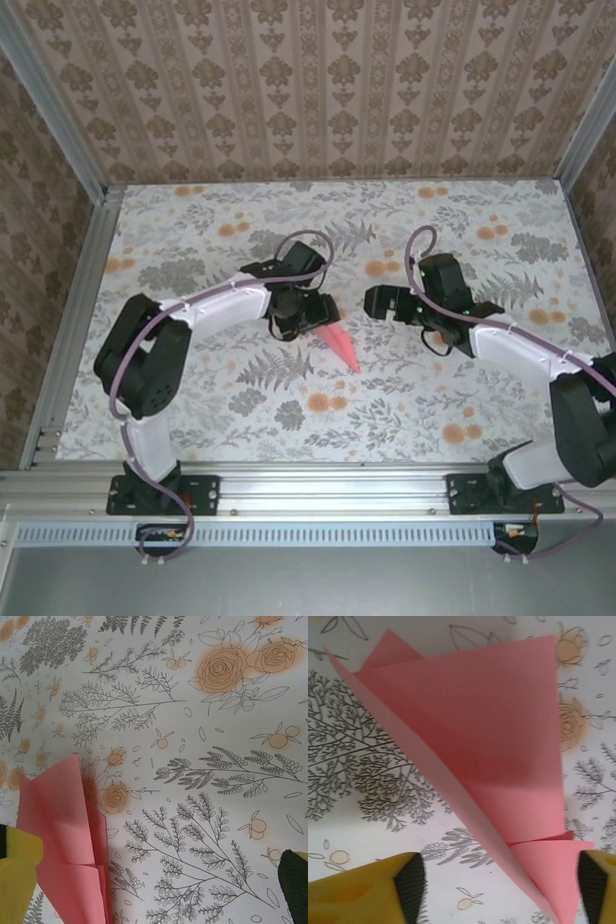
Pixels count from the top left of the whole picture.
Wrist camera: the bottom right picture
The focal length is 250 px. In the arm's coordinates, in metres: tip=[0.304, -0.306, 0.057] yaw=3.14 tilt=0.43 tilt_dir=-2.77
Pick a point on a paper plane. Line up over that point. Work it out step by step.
Paper plane: at (481, 745)
Spot straight below the gripper: (474, 823)
Gap right in the picture ~ 0.005 m
Gap up in the picture ~ 0.039 m
Picture right, in the arm's axes = (cos(yaw), sin(yaw)) = (cos(3.14), sin(3.14)) = (-1.000, 0.002)
Picture up, in the arm's axes = (-sin(yaw), cos(yaw)) = (-0.002, -1.000)
Move = gap right * picture right + gap up * picture up = 0.005 * (-1.000, 0.002) + 0.039 * (-0.002, -1.000) = (-0.005, -0.039) m
New position = tip + move = (0.304, -0.306) + (-0.005, -0.039) = (0.299, -0.345) m
Length of the move = sqrt((-0.005)**2 + (-0.039)**2) = 0.039 m
Lined up before moving (within 0.02 m)? 0.039 >= 0.02, so no
